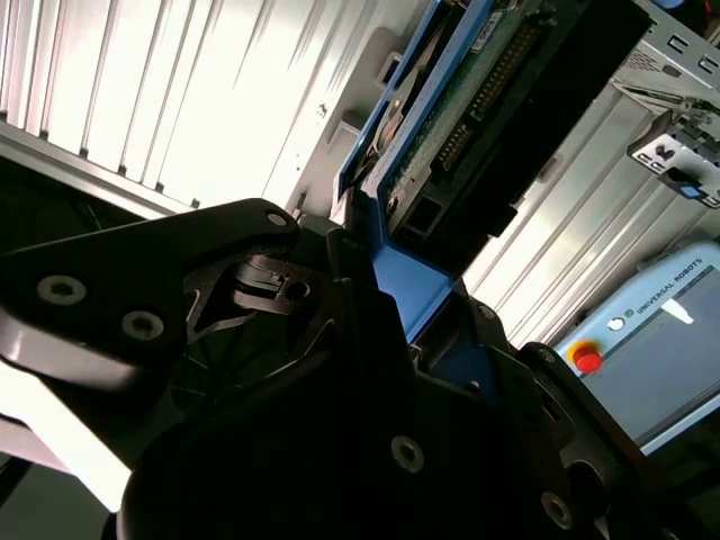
the red button located at (584, 358)-the surface at (465, 101) closer to camera = the surface at (465, 101)
the surface at (410, 271) rearward offset from the surface at (642, 469) = 3 centimeters
viewer distance to the surface at (24, 50) = 40 centimeters
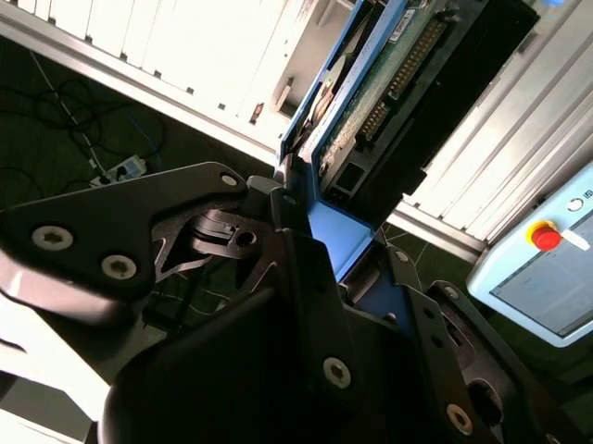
the disk located at (389, 82)-the surface at (76, 107) closer to camera = the disk located at (389, 82)
the surface at (89, 122) rearward offset from the surface at (255, 64) = 90 centimeters
viewer distance to the surface at (545, 359) = 178 centimeters
